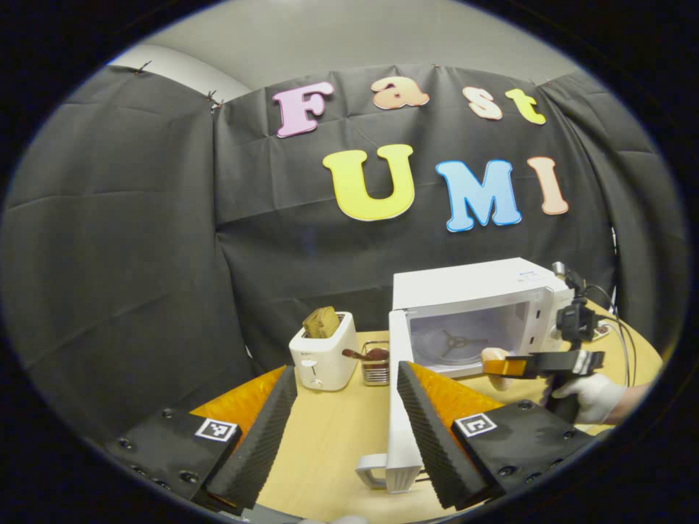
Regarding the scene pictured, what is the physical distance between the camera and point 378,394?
1.687 feet

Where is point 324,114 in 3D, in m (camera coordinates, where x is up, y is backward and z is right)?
(0.730, -0.820, -0.103)

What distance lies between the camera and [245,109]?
81.7cm

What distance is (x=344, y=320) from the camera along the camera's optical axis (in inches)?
26.01

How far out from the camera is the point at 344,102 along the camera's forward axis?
808 mm

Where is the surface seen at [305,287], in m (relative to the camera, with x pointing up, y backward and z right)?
(-0.116, -0.902, -0.174)

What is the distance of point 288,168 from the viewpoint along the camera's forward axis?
851mm

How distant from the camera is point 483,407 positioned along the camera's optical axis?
7.2cm

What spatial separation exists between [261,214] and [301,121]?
507mm

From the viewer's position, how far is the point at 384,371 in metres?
0.53

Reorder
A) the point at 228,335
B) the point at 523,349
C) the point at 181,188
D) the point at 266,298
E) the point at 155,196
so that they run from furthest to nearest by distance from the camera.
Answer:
the point at 266,298 → the point at 228,335 → the point at 181,188 → the point at 155,196 → the point at 523,349

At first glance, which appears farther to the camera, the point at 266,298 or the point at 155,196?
the point at 266,298

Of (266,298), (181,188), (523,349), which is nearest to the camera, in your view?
(523,349)

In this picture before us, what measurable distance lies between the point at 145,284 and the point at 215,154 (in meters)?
0.70

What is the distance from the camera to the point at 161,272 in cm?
57.4

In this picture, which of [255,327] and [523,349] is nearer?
[523,349]

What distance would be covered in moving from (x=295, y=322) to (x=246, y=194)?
0.64 meters

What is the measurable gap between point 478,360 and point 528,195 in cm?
83.5

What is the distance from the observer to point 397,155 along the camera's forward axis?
2.697 feet

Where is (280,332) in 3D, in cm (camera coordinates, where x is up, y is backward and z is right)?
(-35.5, -94.9, -30.2)

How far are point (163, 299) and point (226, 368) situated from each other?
1.345ft

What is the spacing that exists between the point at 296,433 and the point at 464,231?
3.106ft
